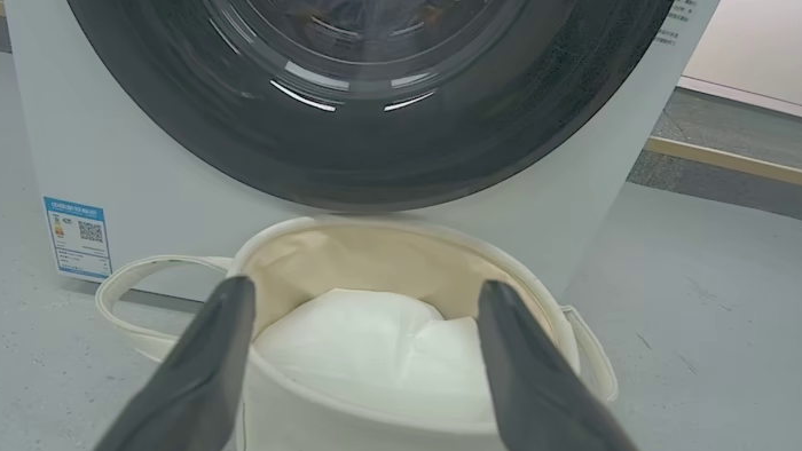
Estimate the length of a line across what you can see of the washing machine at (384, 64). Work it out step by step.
Physical size ≈ 59.7 cm
Opposite edges: (15, 64), (684, 64)
Apparent size = 684 - 15 = 669 px
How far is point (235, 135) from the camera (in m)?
0.497
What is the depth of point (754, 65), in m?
1.393
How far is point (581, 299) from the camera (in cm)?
86.1
